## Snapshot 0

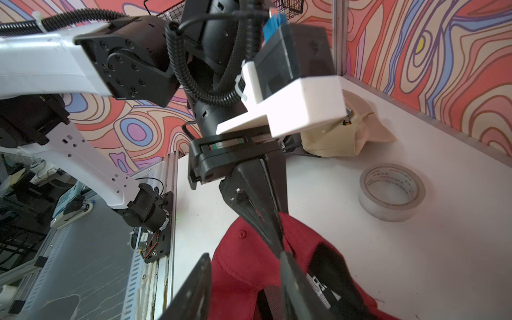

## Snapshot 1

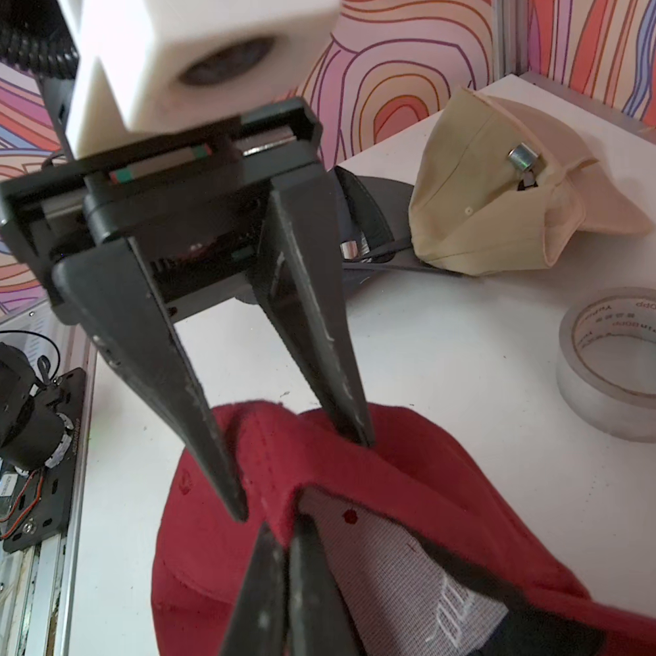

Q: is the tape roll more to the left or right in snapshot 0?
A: right
